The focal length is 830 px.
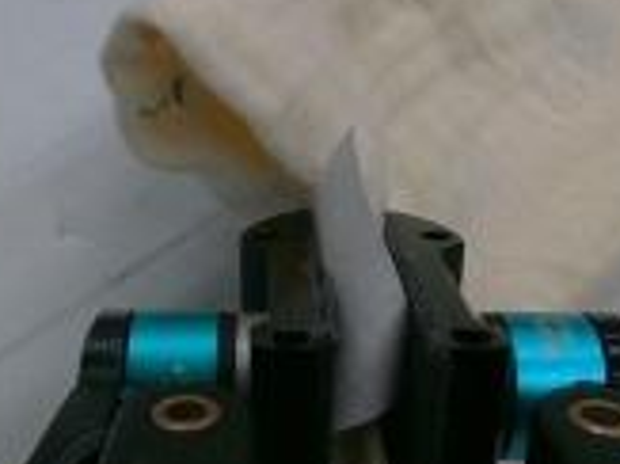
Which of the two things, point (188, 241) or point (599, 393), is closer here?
point (599, 393)

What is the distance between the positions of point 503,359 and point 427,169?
4.8cm

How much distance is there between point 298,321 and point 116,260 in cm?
5.2

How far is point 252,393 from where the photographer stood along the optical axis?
0.077 meters

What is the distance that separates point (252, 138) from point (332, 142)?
0.45 inches

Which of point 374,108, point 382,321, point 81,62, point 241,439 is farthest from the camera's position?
point 81,62

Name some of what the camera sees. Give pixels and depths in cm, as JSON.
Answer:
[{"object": "cloth", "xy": [599, 20], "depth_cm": 15.4}]

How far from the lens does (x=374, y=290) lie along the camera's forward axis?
0.295ft

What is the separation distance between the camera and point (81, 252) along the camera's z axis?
0.124 metres

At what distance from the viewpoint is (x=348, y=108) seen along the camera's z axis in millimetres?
105

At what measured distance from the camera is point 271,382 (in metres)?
0.076

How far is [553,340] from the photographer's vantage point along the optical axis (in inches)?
3.17

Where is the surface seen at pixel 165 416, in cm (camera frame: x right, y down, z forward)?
(-1.2, 1.5, 6.8)

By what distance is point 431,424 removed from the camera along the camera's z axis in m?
0.077

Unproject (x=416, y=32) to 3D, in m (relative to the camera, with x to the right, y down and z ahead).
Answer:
(0.017, -0.031, 0.131)

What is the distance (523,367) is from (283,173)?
42mm

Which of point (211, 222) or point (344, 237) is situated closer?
point (344, 237)

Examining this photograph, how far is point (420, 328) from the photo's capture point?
0.269 feet
